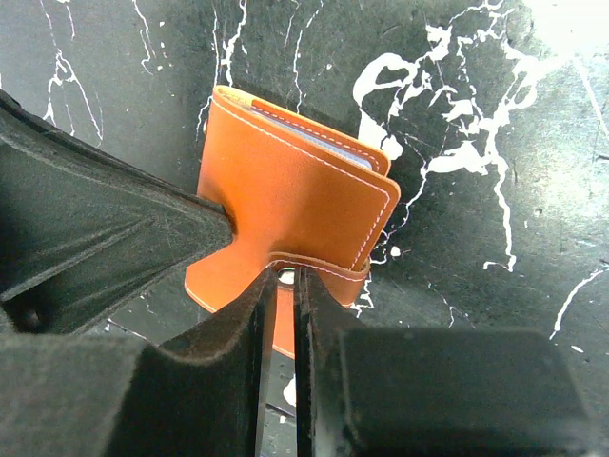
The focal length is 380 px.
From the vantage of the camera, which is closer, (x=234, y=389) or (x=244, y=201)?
(x=234, y=389)

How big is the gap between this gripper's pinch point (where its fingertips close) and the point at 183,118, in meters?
0.080

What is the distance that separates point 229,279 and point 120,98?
0.315 feet

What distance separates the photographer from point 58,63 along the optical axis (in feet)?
0.564

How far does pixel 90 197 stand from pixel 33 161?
18 mm

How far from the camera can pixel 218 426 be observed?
2.42 inches

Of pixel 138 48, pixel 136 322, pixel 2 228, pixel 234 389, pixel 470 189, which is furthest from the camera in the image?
pixel 136 322

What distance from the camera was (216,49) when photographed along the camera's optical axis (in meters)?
0.141

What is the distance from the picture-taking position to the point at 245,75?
0.141 meters

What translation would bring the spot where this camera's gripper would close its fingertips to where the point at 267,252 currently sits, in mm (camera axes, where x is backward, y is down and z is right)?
(-7, -8, -7)

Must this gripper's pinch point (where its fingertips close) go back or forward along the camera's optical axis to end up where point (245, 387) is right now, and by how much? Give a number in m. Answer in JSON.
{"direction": "back", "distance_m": 0.071}

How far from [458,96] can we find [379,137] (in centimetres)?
2.9

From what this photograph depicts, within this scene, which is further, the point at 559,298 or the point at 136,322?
the point at 136,322

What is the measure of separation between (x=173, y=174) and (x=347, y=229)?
3.66 inches

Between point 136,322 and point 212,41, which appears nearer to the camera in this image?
point 212,41

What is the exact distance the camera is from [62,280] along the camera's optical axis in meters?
0.119

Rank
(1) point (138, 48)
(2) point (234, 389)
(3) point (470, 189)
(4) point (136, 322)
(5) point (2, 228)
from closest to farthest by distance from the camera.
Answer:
(2) point (234, 389) → (5) point (2, 228) → (3) point (470, 189) → (1) point (138, 48) → (4) point (136, 322)

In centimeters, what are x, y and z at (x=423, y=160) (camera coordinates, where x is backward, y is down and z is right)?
(-13.2, -2.5, 4.2)

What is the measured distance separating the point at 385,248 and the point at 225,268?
7.3 centimetres

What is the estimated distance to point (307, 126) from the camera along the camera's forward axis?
0.138 metres

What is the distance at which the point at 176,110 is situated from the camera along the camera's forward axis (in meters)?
0.161

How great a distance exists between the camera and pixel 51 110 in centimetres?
18.8

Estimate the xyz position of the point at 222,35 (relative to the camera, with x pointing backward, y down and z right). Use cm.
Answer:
(-13.7, -7.3, -3.1)

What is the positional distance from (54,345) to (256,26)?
0.129m

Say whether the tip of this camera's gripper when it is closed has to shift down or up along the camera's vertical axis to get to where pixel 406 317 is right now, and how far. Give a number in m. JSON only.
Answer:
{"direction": "down", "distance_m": 0.022}

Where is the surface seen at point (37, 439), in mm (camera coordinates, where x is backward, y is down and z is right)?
(-28, 16, -20)

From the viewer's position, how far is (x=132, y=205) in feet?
0.403
